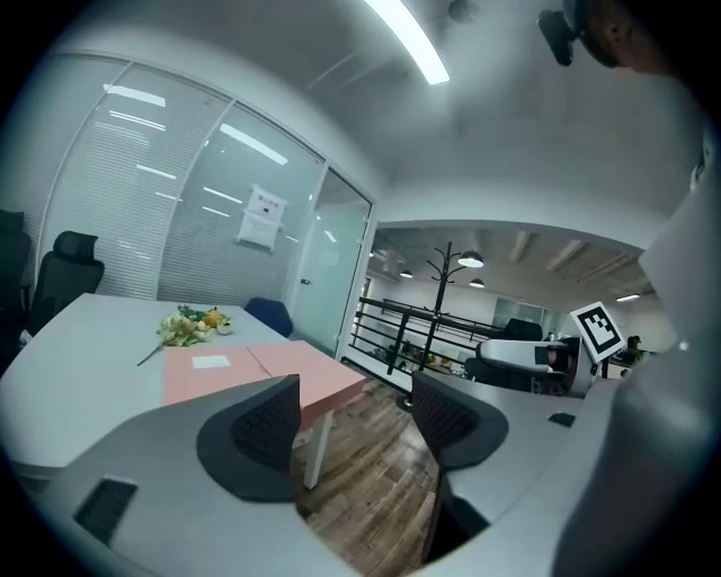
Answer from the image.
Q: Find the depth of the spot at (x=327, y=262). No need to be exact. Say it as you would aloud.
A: two hundred fifty-five centimetres
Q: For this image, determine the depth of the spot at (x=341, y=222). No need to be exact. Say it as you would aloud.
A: two hundred thirty-three centimetres
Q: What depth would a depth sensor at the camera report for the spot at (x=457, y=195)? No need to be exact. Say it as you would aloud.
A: one hundred seventy-eight centimetres
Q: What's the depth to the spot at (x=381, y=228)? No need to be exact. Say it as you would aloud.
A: two hundred sixty-five centimetres
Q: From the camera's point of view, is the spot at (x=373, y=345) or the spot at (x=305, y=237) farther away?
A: the spot at (x=373, y=345)
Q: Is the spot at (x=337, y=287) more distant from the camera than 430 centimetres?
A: nope
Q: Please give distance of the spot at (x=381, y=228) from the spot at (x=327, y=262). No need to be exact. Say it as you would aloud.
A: one hundred three centimetres
